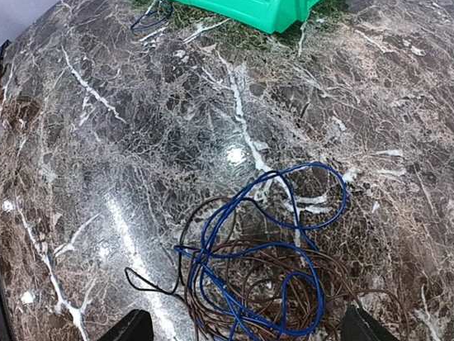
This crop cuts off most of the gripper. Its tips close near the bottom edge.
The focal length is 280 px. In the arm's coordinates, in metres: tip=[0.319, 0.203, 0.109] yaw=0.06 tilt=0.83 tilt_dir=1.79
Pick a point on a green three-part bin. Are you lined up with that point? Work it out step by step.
Green three-part bin: pixel (268, 8)
Where the gripper would land if lowered vertically: (269, 309)
Error right in the image ≈ 0.013 m
Error up in the image ≈ 0.247 m
Image right, in the arm's axes = (cos(yaw), sin(yaw)) = (cos(0.06), sin(0.06)) = (0.998, 0.060)
Image up, in the arm's axes = (-sin(yaw), cos(yaw)) = (-0.060, 0.998)
Move = error right * image right + error up * image up = 0.013 * (0.998, 0.060) + 0.247 * (-0.060, 0.998) = (-0.002, 0.247) m
Target = tip + move = (0.319, 0.203) + (-0.002, 0.247) = (0.317, 0.450) m
Distance to move = sqrt((-0.002)^2 + 0.247^2) = 0.247 m
Lined up (within 0.02 m)? 0.247 >= 0.02, so no
